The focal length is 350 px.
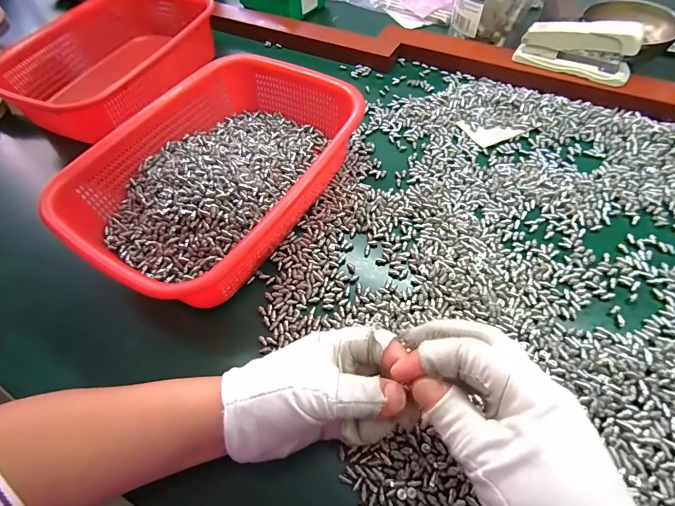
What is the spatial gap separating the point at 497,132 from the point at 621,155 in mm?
125

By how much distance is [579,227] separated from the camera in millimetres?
346

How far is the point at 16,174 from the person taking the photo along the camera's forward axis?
1.685 ft

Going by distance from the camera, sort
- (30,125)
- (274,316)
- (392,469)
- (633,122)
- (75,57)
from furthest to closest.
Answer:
(75,57)
(30,125)
(633,122)
(274,316)
(392,469)

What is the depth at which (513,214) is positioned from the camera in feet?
1.174

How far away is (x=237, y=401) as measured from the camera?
0.199 metres

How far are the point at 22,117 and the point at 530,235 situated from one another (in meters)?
0.661

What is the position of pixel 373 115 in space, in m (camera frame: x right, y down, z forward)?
(0.045, -0.176, 0.449)

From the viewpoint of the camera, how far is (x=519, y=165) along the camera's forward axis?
392mm

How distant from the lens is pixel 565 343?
28.6 cm

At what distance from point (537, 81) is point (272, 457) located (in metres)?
0.516

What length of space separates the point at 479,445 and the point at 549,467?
0.089 feet

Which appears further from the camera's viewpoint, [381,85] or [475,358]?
[381,85]

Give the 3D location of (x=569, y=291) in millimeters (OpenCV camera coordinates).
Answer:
(198, 32, 312)

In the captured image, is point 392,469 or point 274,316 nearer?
point 392,469

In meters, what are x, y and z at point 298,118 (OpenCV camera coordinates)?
(-0.050, -0.168, 0.435)

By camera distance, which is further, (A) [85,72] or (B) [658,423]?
(A) [85,72]

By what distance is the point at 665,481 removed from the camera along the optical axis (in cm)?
23.9

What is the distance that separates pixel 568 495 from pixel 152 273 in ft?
1.072

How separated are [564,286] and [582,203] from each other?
10.1 centimetres

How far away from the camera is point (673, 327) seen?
0.292 m

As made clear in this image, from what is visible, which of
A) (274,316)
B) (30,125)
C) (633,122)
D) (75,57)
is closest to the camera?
(274,316)

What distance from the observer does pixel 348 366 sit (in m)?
0.223
